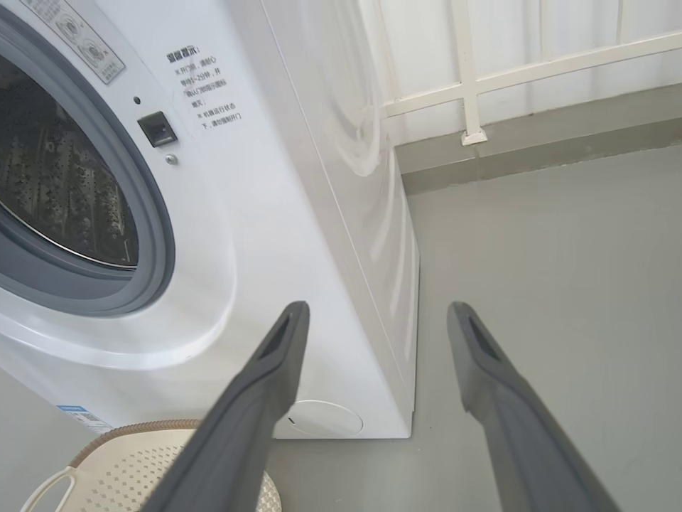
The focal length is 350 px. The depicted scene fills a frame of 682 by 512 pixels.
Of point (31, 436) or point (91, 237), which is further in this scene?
point (31, 436)

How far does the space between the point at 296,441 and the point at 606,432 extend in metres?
0.408

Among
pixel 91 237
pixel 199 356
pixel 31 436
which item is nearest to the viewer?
pixel 199 356

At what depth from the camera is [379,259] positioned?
399 mm

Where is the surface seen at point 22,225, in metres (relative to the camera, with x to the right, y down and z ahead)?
(-0.398, -0.039, 0.451)

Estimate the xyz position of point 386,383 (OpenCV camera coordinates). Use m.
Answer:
(0.048, 0.137, 0.373)

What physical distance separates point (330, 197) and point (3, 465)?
0.894 meters

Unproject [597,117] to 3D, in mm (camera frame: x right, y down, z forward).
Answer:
(678, -367, 866)

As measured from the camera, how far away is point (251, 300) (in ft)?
1.061

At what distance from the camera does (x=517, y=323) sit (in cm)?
55.5

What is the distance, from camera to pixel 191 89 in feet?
0.695

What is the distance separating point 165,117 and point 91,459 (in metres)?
0.483

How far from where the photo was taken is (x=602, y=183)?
78.2 centimetres

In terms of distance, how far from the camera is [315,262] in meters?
0.280

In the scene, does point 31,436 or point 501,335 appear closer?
point 501,335

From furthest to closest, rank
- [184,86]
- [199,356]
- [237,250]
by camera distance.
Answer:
[199,356]
[237,250]
[184,86]

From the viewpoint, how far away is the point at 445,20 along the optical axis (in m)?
0.819

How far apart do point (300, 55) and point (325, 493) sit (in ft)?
1.622

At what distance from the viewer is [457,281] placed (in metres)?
0.679

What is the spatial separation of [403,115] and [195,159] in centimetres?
86.3

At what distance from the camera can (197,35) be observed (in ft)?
0.632

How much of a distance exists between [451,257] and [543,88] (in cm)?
58.9

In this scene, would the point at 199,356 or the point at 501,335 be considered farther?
the point at 501,335
